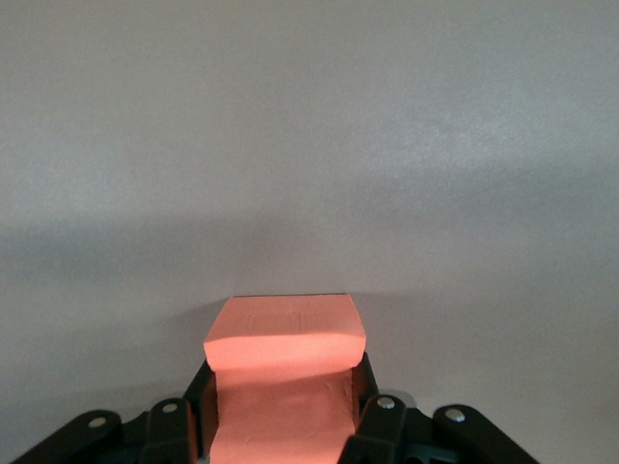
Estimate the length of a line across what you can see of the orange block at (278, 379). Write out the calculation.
True span ≈ 5.1 cm
Endpoints: (216, 379), (351, 379)
Apparent span = 351 − 216 = 135 px
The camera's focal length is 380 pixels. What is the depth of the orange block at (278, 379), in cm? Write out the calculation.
Depth = focal length × true span / apparent span = 380 × 5.1 / 135 = 14.4 cm
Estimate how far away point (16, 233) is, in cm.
18.8
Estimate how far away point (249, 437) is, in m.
0.137
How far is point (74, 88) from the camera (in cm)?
18.3
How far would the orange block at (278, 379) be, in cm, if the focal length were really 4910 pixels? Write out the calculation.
Depth = focal length × true span / apparent span = 4910 × 5.1 / 135 = 185.5 cm
